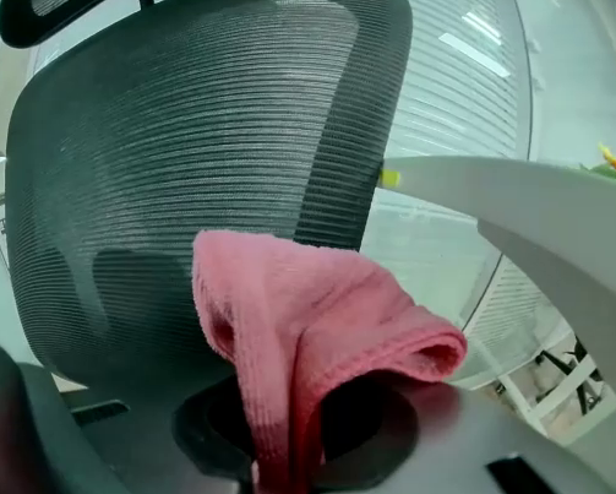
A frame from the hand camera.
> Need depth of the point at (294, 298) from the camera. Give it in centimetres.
8.1
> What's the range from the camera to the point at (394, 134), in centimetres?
22.0
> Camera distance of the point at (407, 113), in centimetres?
21.0
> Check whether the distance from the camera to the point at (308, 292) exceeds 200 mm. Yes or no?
no
